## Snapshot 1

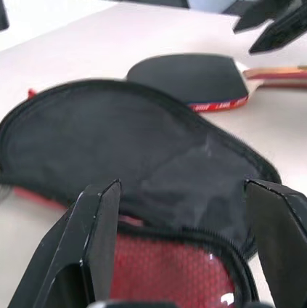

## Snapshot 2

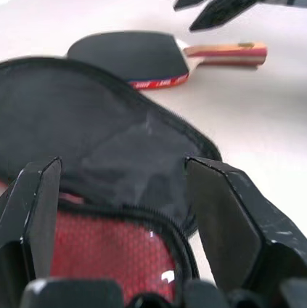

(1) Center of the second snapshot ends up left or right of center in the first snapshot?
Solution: right
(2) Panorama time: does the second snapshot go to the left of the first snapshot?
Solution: no
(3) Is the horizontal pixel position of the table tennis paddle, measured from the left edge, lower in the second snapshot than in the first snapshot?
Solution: yes
